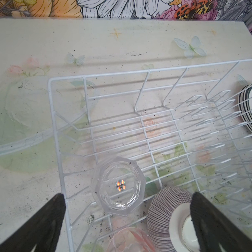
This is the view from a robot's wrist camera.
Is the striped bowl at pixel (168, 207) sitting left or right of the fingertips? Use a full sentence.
Horizontally, the striped bowl at pixel (168, 207) is offset from the gripper to the right.
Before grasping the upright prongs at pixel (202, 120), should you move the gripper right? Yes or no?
yes
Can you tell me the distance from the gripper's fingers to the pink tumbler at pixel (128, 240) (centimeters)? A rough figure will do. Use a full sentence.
The distance separating the pink tumbler at pixel (128, 240) from the fingertips is 22 centimeters.
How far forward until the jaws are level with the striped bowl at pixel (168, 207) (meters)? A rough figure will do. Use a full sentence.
Along where the gripper points, the separation between its tips and the striped bowl at pixel (168, 207) is 0.09 meters.
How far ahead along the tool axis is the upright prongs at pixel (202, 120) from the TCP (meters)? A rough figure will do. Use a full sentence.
Only counting the approach direction, the upright prongs at pixel (202, 120) is forward of the fingertip plane by 0.28 meters.
